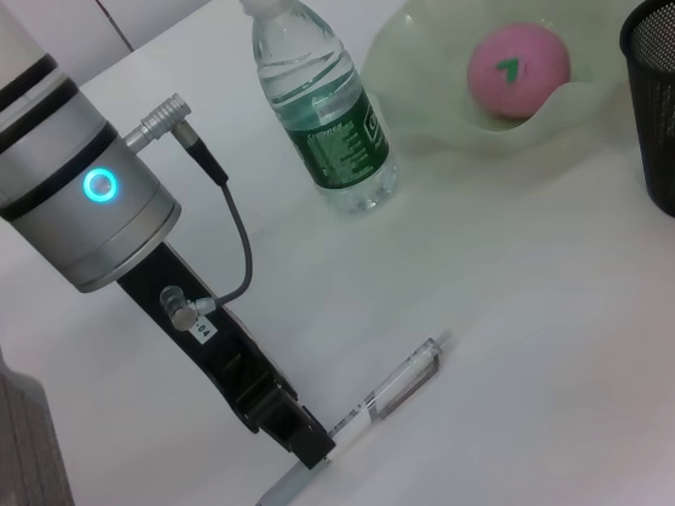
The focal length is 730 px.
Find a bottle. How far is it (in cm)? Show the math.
Pixel: (309, 76)
Edges: (271, 106), (353, 65)
Span in the image = √((353 − 271)² + (106 − 65)²) = 92 px
Actual span ≈ 5.8 cm
Depth = focal length × actual span ÷ span in the image = 730 × 5.8 ÷ 92 = 46.0 cm
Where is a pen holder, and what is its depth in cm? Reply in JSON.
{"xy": [667, 34], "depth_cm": 39.6}
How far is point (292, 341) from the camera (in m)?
0.460
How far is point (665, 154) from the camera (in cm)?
38.1
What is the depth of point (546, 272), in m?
0.421
